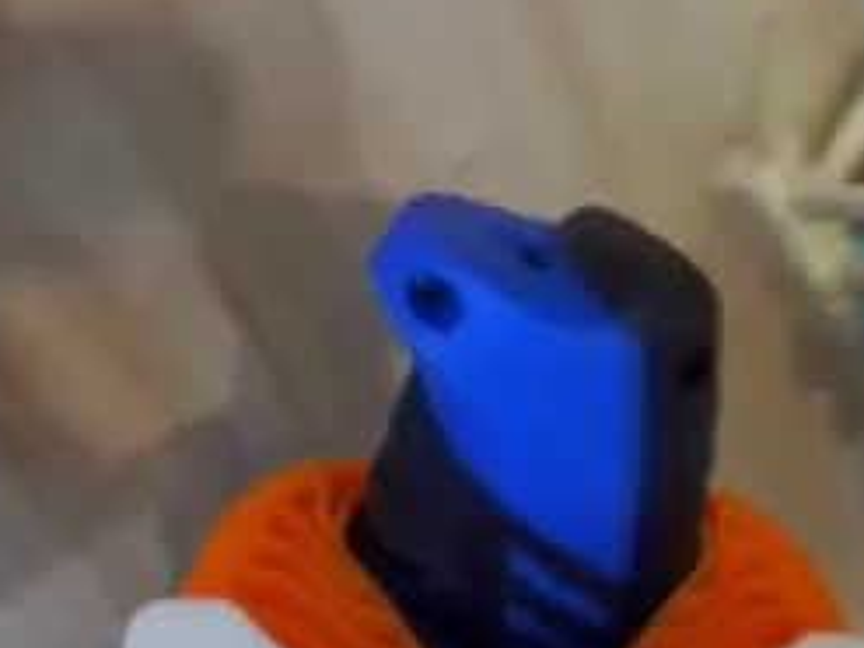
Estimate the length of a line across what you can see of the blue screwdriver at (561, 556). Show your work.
Actual size ~ 4.8 cm
Endpoints: (350, 540), (695, 567)
Size in the image = sqrt((695 - 350)**2 + (567 - 540)**2) = 346 px
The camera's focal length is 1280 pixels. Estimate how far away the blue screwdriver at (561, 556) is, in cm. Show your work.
Depth = focal length * actual size / size in the image = 1280 * 4.8 / 346 = 17.8 cm
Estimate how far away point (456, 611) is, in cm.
17.3
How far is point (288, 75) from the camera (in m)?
0.217
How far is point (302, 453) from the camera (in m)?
0.233
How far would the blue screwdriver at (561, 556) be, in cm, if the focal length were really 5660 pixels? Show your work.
Depth = focal length * actual size / size in the image = 5660 * 4.8 / 346 = 78.5 cm
